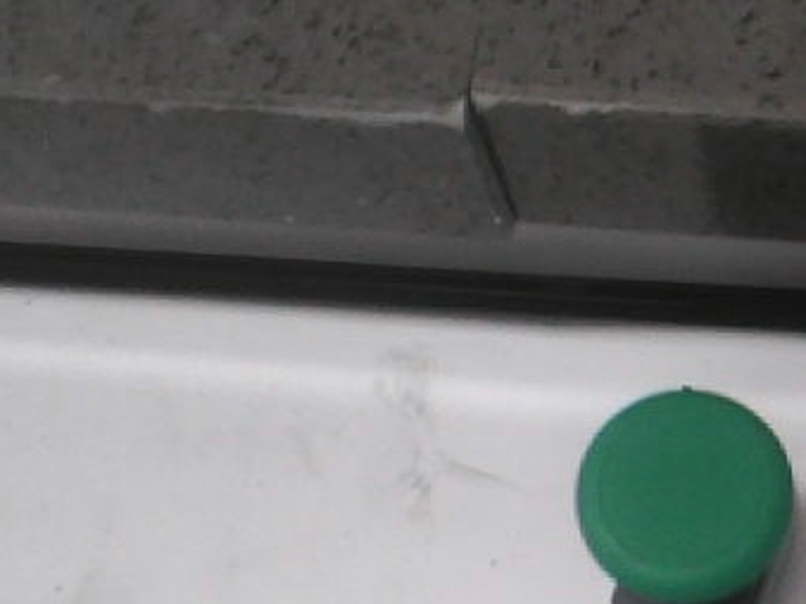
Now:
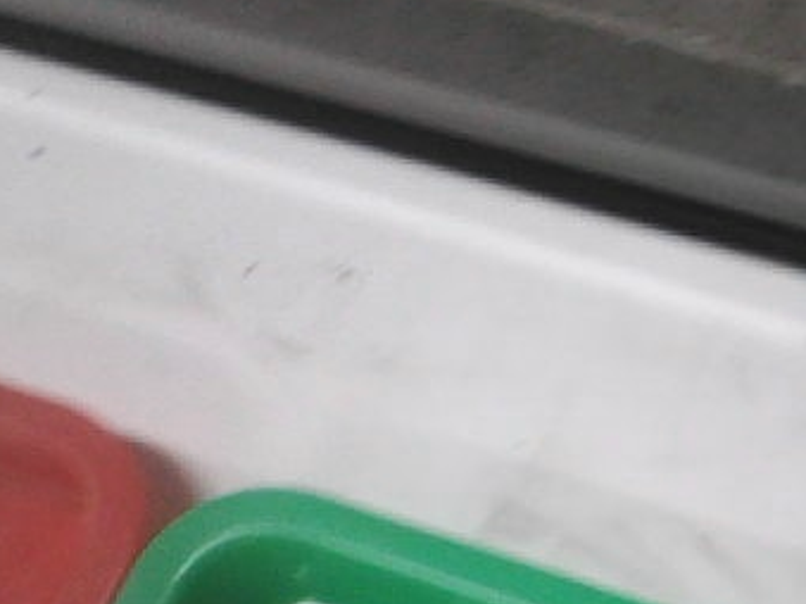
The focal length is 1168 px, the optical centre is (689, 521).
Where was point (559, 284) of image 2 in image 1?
[83, 385]
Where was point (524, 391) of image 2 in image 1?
[53, 515]
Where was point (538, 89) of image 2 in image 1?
out of view
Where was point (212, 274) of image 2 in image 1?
out of view
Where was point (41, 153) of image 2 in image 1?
out of view
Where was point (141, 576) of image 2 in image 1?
out of view
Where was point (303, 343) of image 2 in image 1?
out of view
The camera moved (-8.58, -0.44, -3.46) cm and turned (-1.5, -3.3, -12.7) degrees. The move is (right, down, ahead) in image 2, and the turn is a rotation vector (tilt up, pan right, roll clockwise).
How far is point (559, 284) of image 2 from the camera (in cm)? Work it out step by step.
Match in image 1: (83, 385)
Lens distortion: small
Corrected for the turn = (83, 385) rotated by (1.5, 3.3, 12.7) degrees = (209, 238)
Disparity in x = 209 - 559 = -350 px
Pixels from centre = 209 - 689 = -480 px
Depth = (focal length · move right - pixels from centre · move ahead) / disparity = (1168 · (-8.58) - (-480) · (-3.46)) / (-350) = (-10021.44 - 1660.8) / (-350) = -11682.24 / (-350) = 33.4 cm
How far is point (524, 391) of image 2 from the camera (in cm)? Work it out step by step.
Match in image 1: (53, 515)
Lens distortion: small
Corrected for the turn = (53, 515) rotated by (1.5, 3.3, 12.7) degrees = (156, 357)
Disparity in x = 156 - 524 = -368 px
Pixels from centre = 156 - 689 = -533 px
Depth = (focal length · move right - pixels from centre · move ahead) / disparity = (1168 · (-8.58) - (-533) · (-3.46)) / (-368) = (-10021.44 - 1844.18) / (-368) = -11865.62 / (-368) = 32.2 cm
